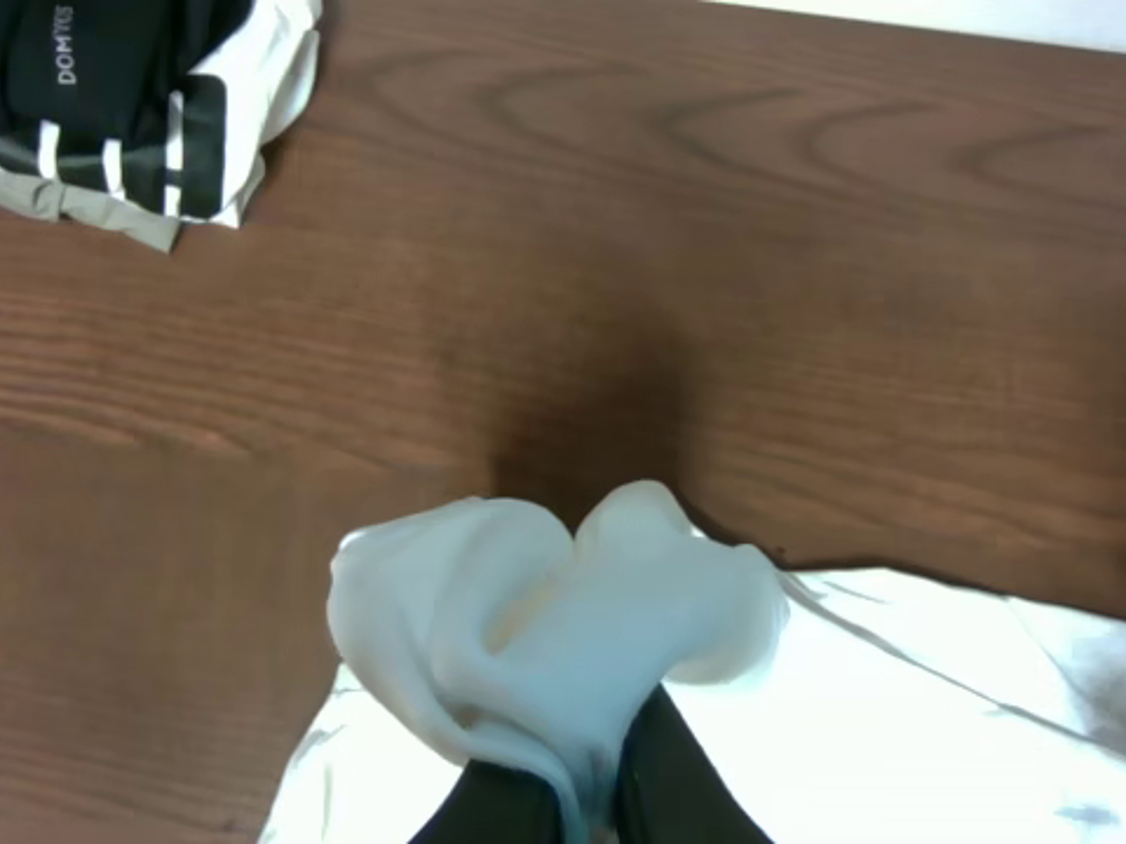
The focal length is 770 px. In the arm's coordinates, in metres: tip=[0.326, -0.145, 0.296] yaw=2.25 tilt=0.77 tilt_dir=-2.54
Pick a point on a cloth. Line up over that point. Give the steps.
Cloth: pixel (955, 713)
Going straight down, the gripper lands at: (540, 675)
Offset right in the picture ≈ 0.206 m
Offset up in the picture ≈ -0.019 m
Picture right, in the arm's axes = (cos(yaw), sin(yaw)) = (cos(2.25), sin(2.25)) = (-0.628, 0.778)
Picture up, in the arm's axes = (-sin(yaw), cos(yaw)) = (-0.778, -0.628)
Move = offset right · picture right + offset up · picture up = 0.206 · (-0.628, 0.778) + (-0.019) · (-0.778, -0.628) = (-0.115, 0.172) m
Target = tip + move = (0.326, -0.145) + (-0.115, 0.172) = (0.211, 0.027) m
Distance to move = √((-0.115)² + 0.172²) = 0.207 m
Lined up before moving (within 0.02 m)? 0.207 ≥ 0.02, so no
